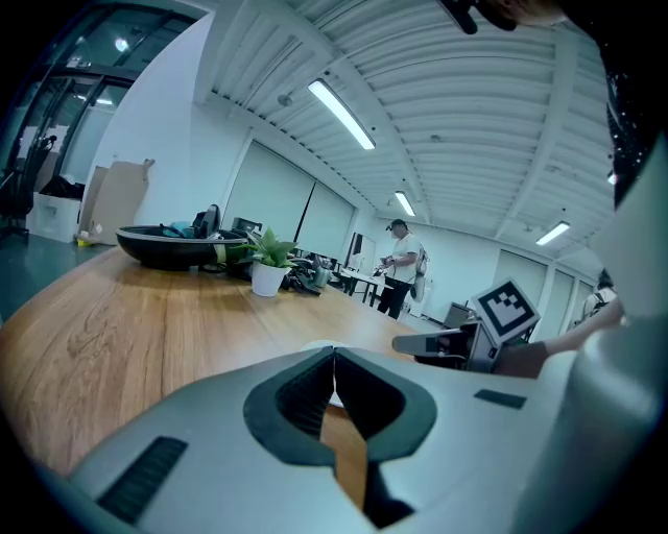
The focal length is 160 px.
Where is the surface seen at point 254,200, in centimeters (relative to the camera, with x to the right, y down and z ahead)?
(-156.8, -137.9, 279.7)

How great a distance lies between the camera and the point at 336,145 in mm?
2556

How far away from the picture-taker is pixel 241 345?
22.5 cm

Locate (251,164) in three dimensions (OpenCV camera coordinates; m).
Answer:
(-1.571, -2.031, 2.487)

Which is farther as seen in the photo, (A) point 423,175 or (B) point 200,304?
(A) point 423,175

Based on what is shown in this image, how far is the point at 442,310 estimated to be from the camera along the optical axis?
3.523 m

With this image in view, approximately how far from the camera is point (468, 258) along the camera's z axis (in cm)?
334.6

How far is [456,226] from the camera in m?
3.474

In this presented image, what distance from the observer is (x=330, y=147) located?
2.675 meters

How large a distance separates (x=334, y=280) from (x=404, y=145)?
3165 millimetres

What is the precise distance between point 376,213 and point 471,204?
10.261 feet

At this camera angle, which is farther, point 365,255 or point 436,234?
point 365,255

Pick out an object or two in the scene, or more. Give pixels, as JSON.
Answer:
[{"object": "person", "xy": [403, 269]}]

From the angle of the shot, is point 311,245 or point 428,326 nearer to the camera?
point 428,326

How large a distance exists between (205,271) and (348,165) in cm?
364.5

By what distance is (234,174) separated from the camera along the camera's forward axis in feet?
7.434

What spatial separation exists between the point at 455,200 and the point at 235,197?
443.9 centimetres

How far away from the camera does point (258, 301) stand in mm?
403
